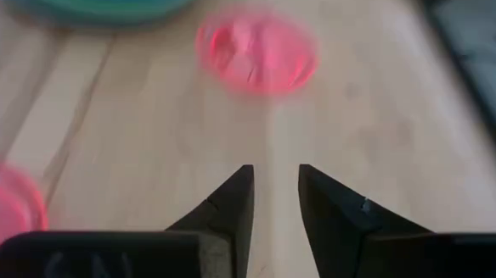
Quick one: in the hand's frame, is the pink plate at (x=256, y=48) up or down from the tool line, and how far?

2.7 centimeters up

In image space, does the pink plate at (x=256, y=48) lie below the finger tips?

no

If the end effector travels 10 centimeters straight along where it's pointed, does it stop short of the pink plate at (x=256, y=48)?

yes

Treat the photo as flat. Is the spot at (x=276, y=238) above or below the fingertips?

below

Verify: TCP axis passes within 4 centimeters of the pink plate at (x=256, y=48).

yes

